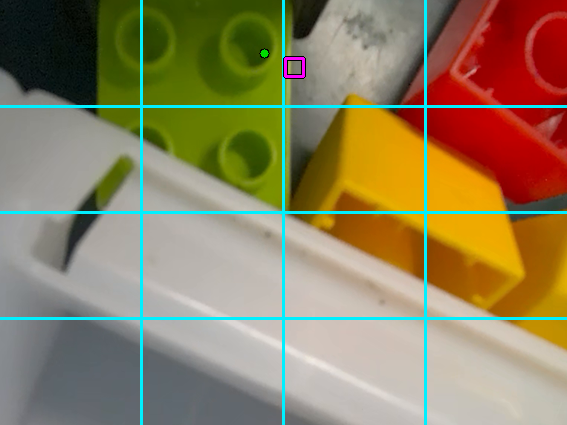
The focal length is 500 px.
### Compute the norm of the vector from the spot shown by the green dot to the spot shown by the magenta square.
2.9 centimetres

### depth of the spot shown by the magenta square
10.9 centimetres

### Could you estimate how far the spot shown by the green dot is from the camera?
8.1 centimetres

